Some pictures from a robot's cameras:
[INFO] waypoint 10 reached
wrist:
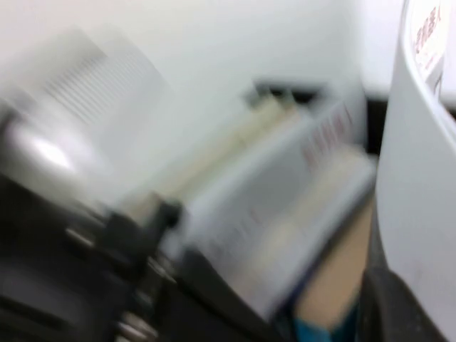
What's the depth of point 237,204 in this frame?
23.8 cm.
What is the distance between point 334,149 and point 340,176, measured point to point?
2.0 cm.
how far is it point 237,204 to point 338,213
8.0 cm.
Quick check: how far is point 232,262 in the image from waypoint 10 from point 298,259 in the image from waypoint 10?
4.1 cm.
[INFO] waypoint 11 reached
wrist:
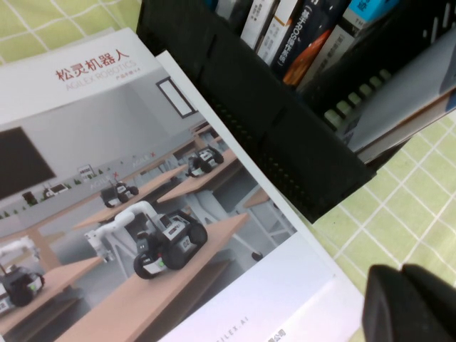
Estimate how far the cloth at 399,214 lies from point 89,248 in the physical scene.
29.8 cm.
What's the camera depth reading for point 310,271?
33.8 cm.
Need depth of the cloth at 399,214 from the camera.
43.0 cm.
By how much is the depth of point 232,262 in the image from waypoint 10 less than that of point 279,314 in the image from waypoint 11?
7.5 cm.
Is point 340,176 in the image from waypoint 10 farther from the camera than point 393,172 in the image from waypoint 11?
Nope.
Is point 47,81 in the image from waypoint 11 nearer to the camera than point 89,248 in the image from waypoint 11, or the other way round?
Point 89,248 in the image from waypoint 11.
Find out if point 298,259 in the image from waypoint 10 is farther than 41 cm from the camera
Nope.
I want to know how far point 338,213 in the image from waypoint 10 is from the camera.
28.0 cm.
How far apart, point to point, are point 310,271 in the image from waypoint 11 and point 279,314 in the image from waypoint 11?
4.5 cm.
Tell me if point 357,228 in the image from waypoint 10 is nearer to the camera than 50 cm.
Yep.
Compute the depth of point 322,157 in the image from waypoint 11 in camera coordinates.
33.4 cm.
